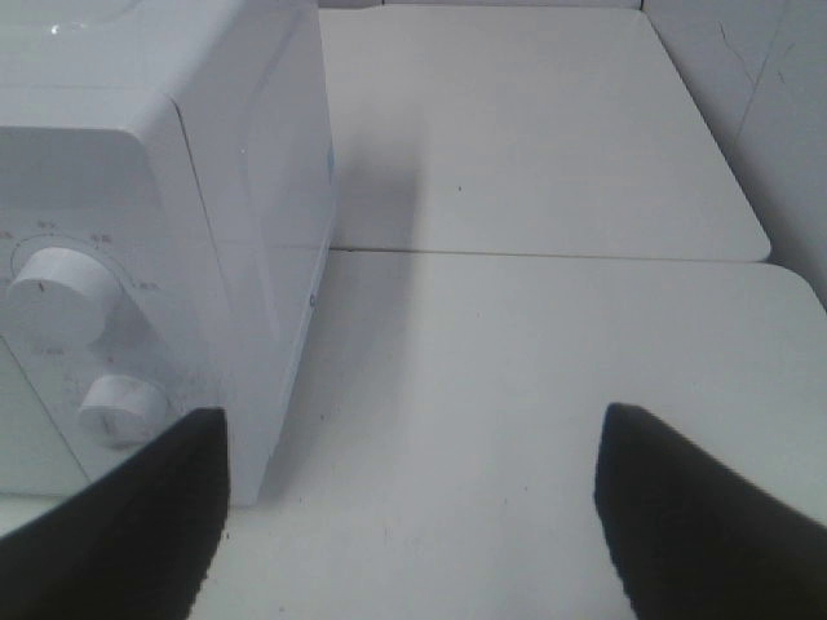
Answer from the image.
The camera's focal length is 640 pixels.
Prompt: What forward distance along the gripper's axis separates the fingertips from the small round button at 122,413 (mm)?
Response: roughly 156 mm

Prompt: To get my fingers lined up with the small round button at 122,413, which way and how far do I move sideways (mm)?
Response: left 129 mm

